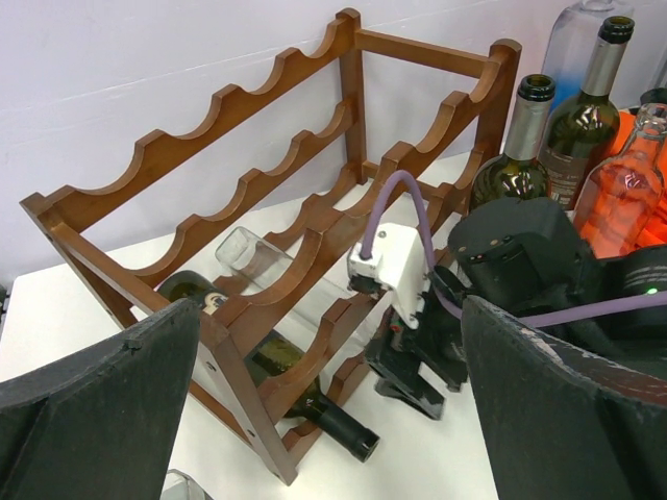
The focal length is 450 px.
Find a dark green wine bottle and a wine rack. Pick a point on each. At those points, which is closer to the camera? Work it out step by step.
Dark green wine bottle: pixel (583, 122), depth ≈ 47.9 cm
Wine rack: pixel (65, 213), depth ≈ 36.9 cm
Depths: 36.9 < 47.9
Closer: wine rack
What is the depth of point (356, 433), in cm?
43.1
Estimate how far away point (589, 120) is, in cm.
47.6
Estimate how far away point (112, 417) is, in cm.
8.9
